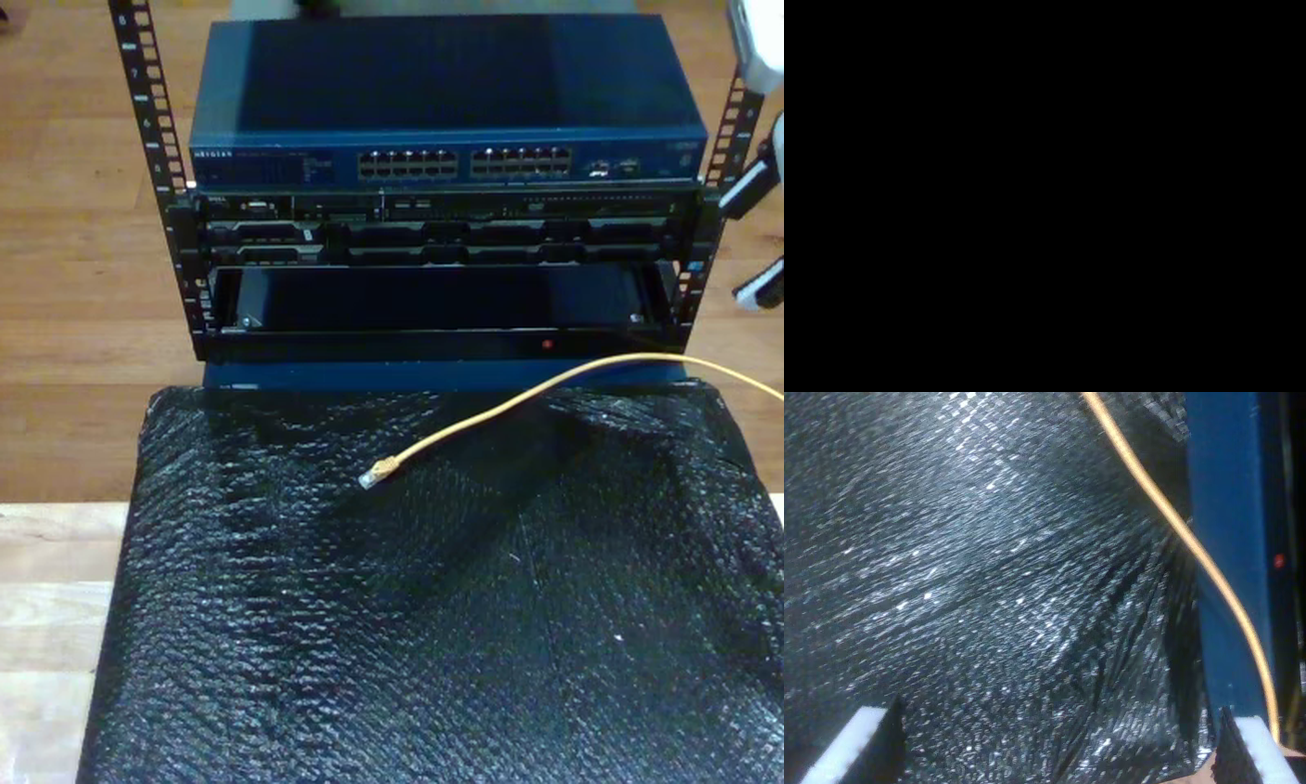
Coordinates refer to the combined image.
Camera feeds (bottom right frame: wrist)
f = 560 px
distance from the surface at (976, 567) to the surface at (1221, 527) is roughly 19.2 centimetres
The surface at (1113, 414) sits 42.7 centimetres from the camera.
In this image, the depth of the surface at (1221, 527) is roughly 43.7 centimetres.
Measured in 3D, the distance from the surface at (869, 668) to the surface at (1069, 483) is 19.4 centimetres.
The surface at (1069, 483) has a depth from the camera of 42.0 centimetres.
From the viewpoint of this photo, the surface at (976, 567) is 41.0 centimetres away.
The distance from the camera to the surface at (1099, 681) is 40.8 centimetres.
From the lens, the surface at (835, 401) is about 40.7 centimetres away.
